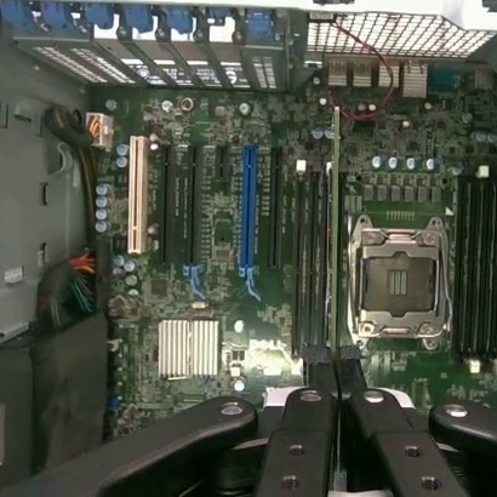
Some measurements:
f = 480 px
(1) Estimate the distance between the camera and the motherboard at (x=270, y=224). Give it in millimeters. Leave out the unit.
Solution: 354
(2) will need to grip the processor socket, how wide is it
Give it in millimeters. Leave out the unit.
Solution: 74
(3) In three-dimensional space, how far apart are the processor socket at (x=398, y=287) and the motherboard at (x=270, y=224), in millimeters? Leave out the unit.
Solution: 109
